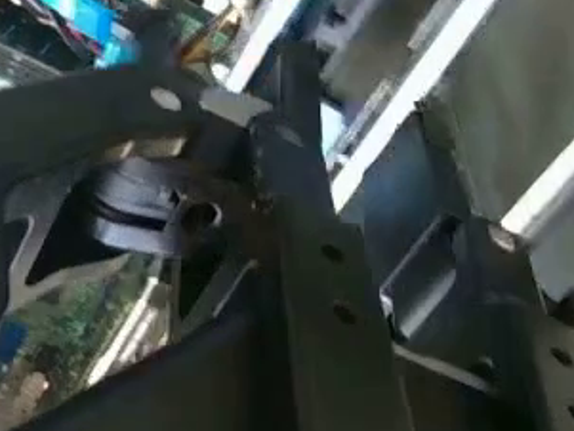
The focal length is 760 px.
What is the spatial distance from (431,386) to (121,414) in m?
0.038

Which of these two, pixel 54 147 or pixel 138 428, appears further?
pixel 54 147

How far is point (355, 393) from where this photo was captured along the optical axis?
0.073 metres

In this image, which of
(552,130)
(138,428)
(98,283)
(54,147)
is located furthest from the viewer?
(98,283)

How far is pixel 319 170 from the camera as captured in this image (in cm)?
11.4

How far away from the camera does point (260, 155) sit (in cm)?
11.0

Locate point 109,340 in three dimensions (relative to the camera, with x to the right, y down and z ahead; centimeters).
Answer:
(-8.1, 5.7, 35.4)

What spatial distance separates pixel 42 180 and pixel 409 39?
0.393ft

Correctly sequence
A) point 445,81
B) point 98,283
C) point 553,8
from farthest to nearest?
point 98,283 > point 445,81 > point 553,8

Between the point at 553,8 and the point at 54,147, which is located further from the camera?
the point at 553,8

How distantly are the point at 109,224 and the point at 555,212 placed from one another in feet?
0.418

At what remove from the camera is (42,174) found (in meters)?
0.086

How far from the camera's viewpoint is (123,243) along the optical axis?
10.4cm

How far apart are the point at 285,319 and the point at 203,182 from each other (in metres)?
0.034

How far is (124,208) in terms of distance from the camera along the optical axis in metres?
0.103

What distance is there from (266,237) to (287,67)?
5.9 centimetres

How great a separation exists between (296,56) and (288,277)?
0.249ft

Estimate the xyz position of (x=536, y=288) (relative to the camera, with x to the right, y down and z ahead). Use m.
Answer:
(0.038, 0.011, 0.115)

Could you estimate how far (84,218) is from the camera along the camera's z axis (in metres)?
0.101

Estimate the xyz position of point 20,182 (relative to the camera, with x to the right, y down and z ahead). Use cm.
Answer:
(-2.9, -0.4, 8.2)

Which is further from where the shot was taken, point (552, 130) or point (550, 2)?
point (550, 2)

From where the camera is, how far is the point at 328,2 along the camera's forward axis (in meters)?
0.181

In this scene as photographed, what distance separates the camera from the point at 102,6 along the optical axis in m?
0.159
